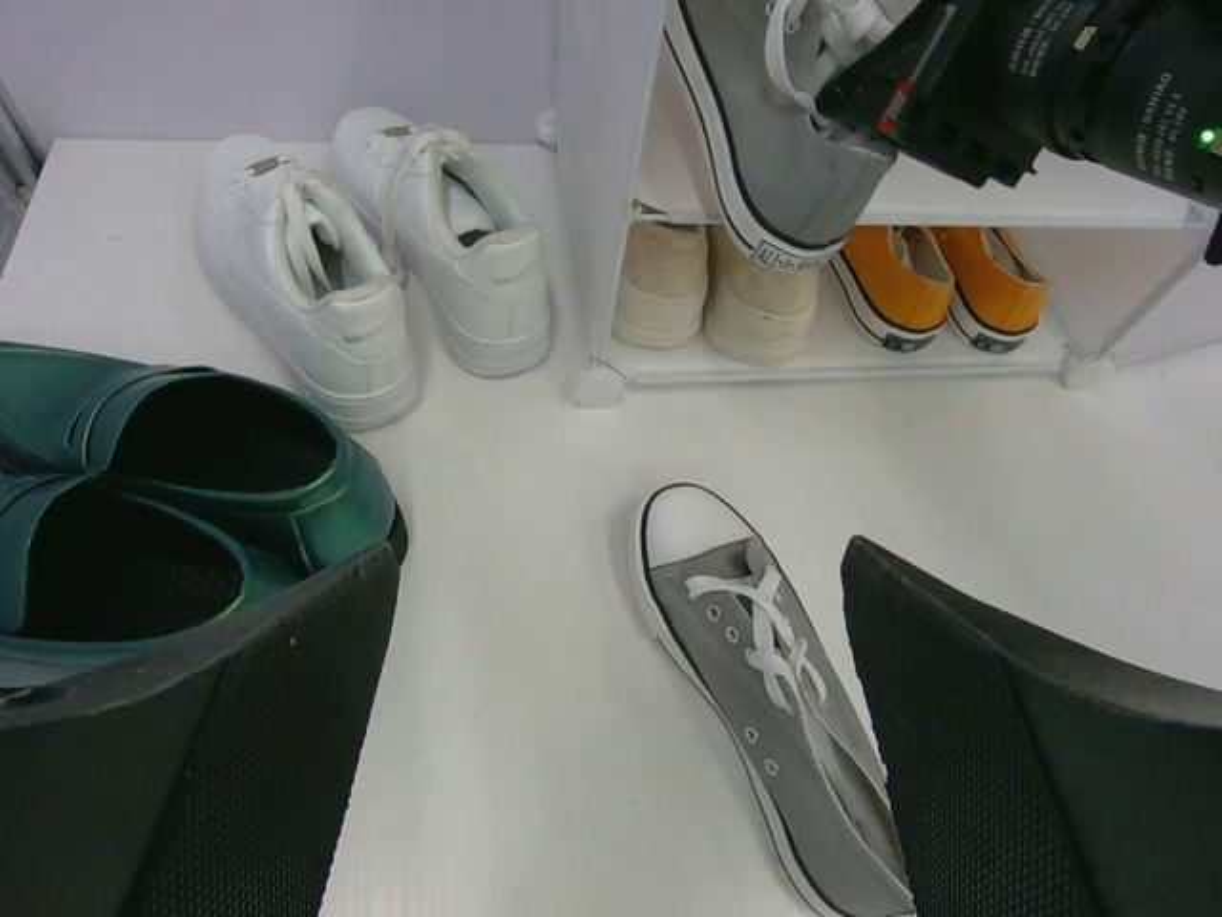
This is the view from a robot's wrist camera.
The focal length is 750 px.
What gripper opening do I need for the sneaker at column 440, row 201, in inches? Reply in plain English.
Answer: roughly 3 inches
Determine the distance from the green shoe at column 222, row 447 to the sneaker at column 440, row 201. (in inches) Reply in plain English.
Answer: The distance is about 8 inches.
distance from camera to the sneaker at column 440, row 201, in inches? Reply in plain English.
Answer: 19 inches.
